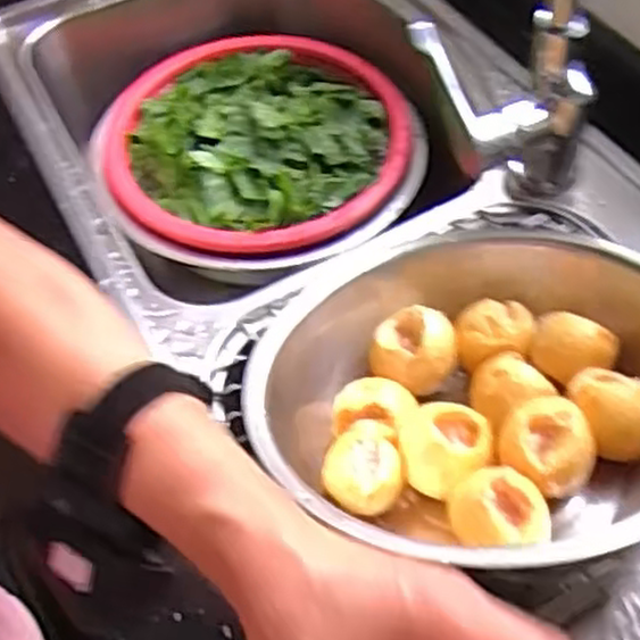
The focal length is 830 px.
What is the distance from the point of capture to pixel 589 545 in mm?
425

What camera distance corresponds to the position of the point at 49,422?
353mm

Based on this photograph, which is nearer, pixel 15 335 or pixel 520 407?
pixel 15 335

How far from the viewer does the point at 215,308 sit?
662 mm

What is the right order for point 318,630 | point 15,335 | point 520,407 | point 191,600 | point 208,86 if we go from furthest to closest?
point 208,86 → point 520,407 → point 191,600 → point 15,335 → point 318,630

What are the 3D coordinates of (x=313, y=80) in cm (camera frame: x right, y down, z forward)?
(-0.8, -27.8, 94.5)

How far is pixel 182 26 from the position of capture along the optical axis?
3.358ft

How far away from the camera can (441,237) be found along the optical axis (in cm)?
68.0

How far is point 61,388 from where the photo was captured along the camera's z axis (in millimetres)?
346

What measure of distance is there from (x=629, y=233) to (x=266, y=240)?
0.324 m

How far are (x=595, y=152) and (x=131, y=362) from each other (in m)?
0.515

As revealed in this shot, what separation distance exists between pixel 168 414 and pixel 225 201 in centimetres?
52.6

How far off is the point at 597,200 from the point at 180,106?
0.464m

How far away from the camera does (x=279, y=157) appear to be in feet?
2.796

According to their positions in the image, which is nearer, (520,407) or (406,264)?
(520,407)

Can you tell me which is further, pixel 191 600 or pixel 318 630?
pixel 191 600

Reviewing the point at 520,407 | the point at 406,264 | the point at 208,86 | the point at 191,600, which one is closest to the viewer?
the point at 191,600

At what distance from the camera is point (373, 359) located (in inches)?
24.97

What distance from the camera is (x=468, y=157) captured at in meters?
0.668

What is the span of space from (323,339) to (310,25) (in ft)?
1.557

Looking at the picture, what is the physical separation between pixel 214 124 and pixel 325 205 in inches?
6.31

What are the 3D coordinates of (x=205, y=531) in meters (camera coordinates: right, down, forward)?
(-0.043, 0.079, 0.317)

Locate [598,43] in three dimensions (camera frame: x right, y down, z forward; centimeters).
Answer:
(25.4, -25.3, 74.8)
